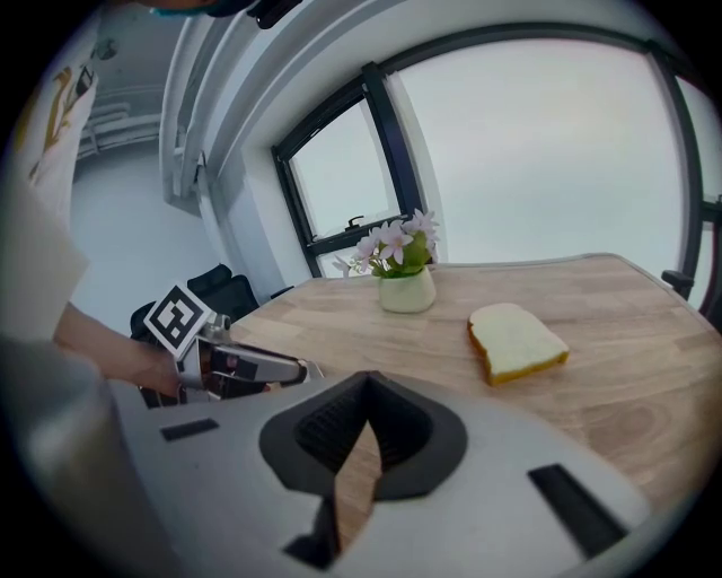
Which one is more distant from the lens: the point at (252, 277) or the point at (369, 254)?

The point at (252, 277) is farther.

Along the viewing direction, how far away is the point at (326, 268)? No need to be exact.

The camera is 1.36 metres from the point at (326, 268).

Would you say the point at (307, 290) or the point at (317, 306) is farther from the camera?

It would be the point at (307, 290).

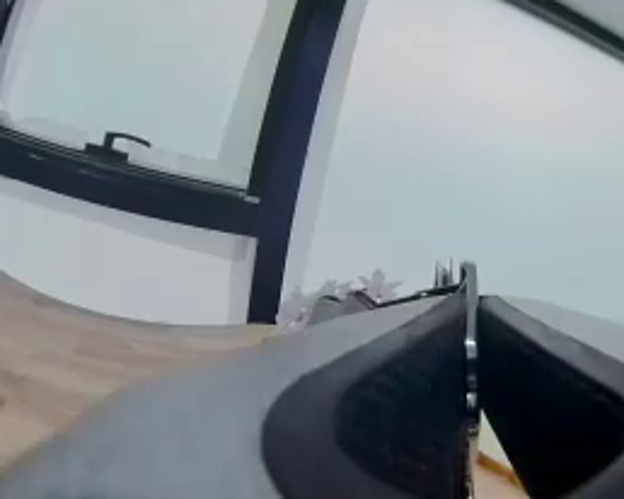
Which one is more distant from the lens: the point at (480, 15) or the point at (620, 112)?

The point at (620, 112) is farther.

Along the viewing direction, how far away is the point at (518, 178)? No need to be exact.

The camera is 1.10 metres from the point at (518, 178).

